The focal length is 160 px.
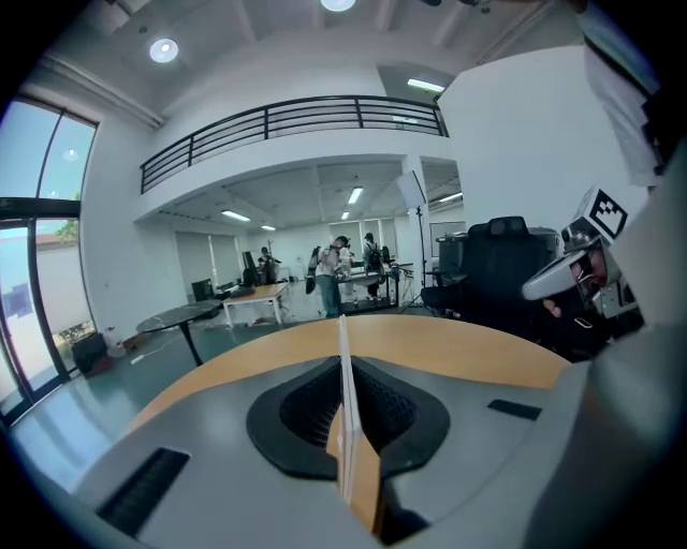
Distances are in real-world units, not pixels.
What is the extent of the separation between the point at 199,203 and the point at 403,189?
390.8cm

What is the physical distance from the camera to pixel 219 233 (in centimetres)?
459.5

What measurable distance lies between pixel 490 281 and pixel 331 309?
216.8cm

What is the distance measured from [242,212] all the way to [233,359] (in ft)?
15.351

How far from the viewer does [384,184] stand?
347.2 cm

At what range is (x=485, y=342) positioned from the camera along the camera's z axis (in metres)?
0.327

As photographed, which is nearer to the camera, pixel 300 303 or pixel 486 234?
pixel 486 234

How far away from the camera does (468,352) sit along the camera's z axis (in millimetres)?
320

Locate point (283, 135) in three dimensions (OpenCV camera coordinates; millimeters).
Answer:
(-863, -2218, 1895)

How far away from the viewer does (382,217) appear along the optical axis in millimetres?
5299

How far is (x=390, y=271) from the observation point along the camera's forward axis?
2.384 metres

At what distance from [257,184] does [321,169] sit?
50.02 inches

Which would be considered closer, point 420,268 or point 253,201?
point 420,268

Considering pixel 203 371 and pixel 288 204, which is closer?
pixel 203 371

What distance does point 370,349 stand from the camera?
41.7 cm

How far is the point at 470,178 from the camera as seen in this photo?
5.880ft

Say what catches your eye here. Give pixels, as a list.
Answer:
- card (345, 375)

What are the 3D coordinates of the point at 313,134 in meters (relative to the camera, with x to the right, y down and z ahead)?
(-0.368, -2.012, 1.755)
